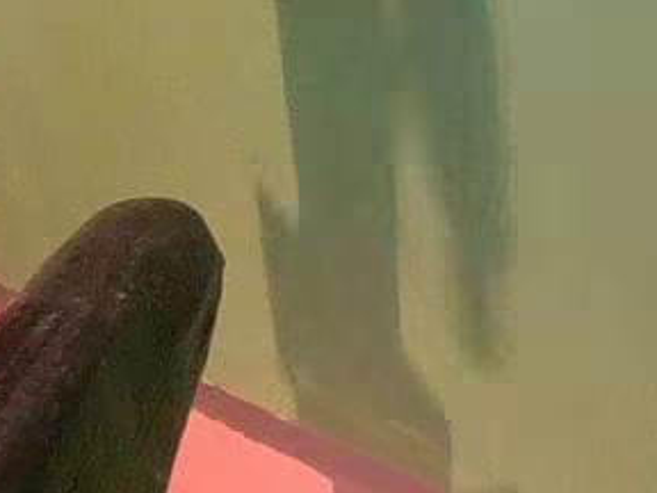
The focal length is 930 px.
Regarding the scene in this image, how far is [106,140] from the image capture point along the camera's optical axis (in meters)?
0.384

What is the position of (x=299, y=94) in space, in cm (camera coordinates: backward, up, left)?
(-29.2, 4.8, 0.8)

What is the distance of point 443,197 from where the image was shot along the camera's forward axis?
27.6cm

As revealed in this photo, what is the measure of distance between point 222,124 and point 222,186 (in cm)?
3.0

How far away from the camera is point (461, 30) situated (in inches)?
9.30

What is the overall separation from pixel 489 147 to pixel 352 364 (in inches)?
5.47

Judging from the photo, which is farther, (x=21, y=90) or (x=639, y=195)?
(x=21, y=90)

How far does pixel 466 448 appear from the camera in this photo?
349 millimetres

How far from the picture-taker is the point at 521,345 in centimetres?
29.2

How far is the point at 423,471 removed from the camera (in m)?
0.382

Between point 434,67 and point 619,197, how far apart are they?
2.43 inches

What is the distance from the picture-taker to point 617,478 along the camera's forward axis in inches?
11.80

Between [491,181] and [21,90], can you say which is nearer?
[491,181]

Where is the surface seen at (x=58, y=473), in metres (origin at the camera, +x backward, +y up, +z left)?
(-0.067, -0.015, 0.018)

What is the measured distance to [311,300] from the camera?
0.356m

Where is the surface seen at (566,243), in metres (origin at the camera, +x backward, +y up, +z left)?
(-0.254, 0.001, -0.067)

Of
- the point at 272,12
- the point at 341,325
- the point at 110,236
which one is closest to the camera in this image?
the point at 110,236

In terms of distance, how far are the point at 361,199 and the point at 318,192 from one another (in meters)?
0.020

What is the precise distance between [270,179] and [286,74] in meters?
0.049

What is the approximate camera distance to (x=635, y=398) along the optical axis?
271 millimetres

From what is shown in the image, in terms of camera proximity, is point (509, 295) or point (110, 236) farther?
point (509, 295)

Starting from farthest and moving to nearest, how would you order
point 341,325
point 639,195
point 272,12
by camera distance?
point 341,325
point 272,12
point 639,195

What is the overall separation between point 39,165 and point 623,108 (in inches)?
11.56
